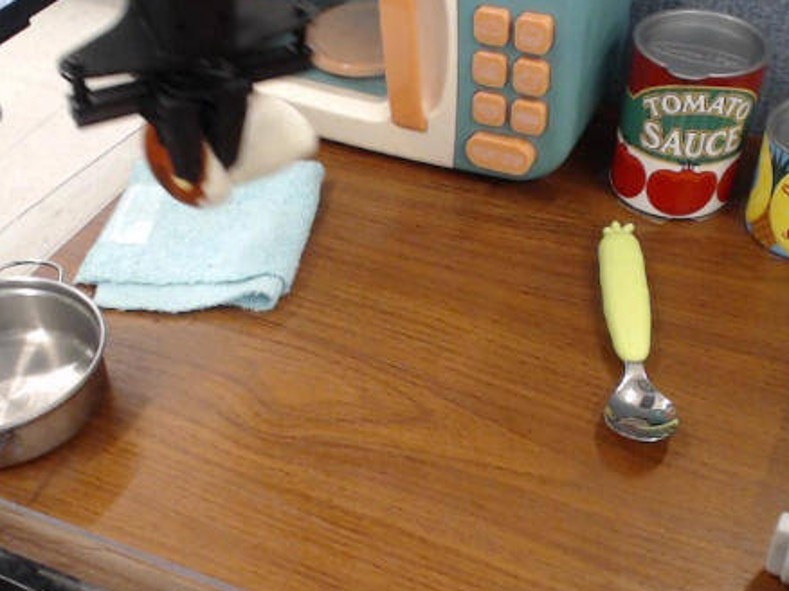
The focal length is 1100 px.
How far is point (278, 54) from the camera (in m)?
0.450
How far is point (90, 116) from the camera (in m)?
0.425
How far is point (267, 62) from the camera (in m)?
0.447
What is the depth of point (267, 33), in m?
0.430
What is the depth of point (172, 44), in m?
0.406
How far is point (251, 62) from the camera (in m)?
0.446
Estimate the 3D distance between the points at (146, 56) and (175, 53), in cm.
1.3
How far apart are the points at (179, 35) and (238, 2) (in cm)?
4.3
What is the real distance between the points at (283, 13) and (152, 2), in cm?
5.7
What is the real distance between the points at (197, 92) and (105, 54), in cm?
4.1
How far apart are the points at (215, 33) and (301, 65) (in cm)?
5.3
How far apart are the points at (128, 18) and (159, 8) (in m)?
0.034
